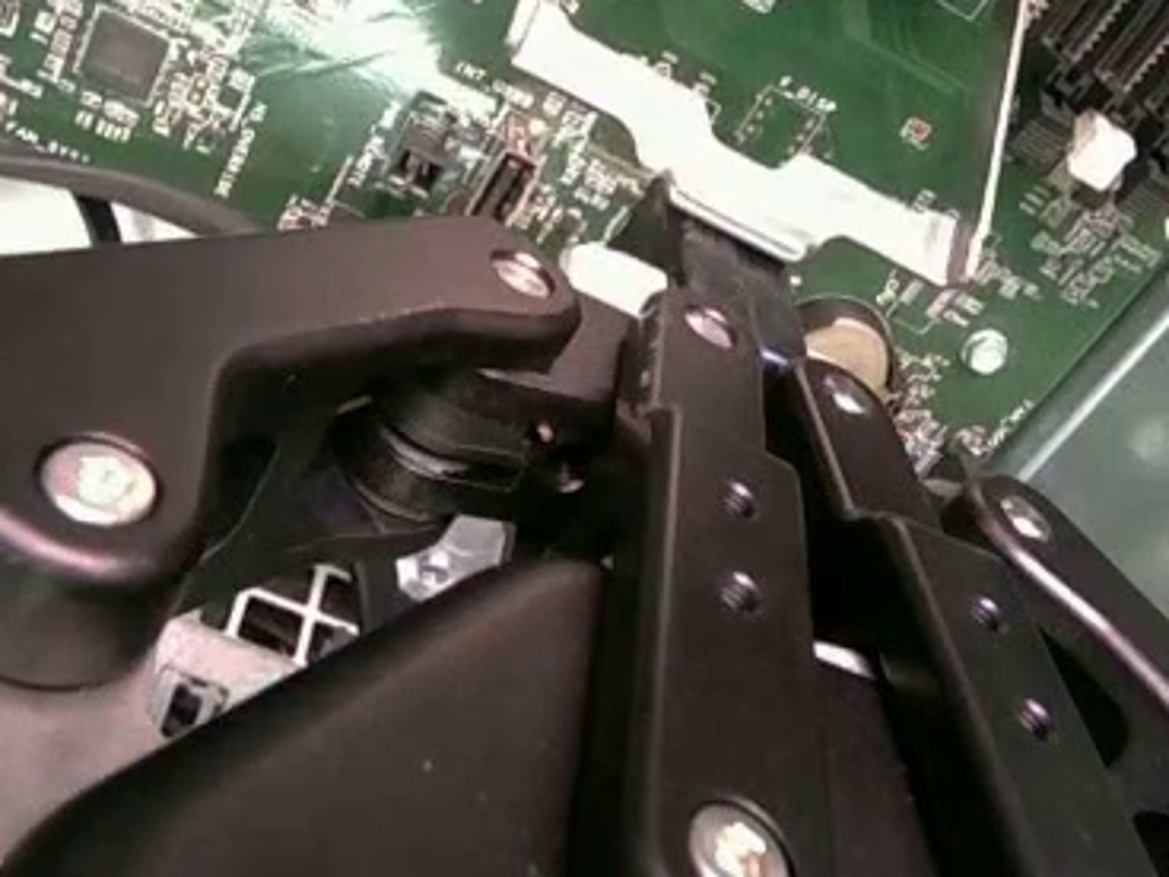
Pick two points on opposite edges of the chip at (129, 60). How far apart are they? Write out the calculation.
Real size ≈ 1.2 cm
Edges: (87, 39), (161, 76)
Apparent size = √((161 − 87)² + (76 − 39)²) = 83 px
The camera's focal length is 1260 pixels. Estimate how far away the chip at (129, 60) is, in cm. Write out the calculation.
Depth = focal length × real size / apparent size = 1260 × 1.2 / 83 = 18.2 cm
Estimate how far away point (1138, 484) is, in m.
0.199
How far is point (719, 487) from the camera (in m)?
0.099
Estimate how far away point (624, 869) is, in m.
0.063
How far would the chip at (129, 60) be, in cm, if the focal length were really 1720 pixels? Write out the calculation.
Depth = focal length × real size / apparent size = 1720 × 1.2 / 83 = 24.9 cm
